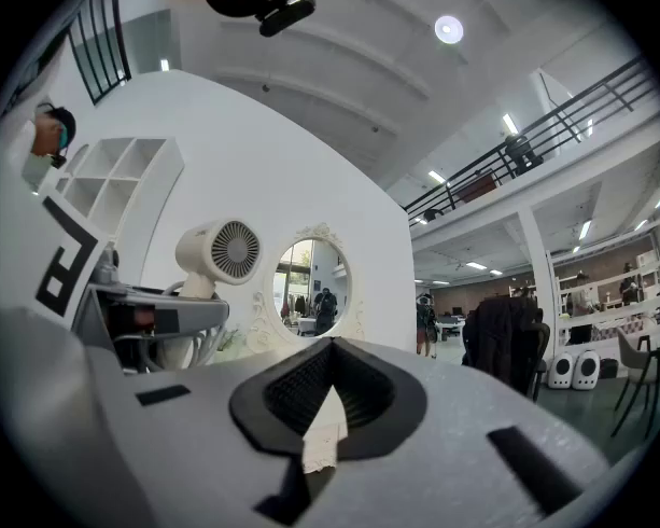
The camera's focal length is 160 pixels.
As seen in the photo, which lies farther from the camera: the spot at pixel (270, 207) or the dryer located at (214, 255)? The spot at pixel (270, 207)
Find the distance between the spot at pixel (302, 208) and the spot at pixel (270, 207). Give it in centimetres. 19.5 cm
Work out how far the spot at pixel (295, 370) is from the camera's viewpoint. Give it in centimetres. 7.0 cm
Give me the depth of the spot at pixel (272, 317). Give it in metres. 0.771 m
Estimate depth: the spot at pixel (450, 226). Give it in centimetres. 285.3 cm
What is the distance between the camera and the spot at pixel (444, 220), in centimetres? 292.9 cm
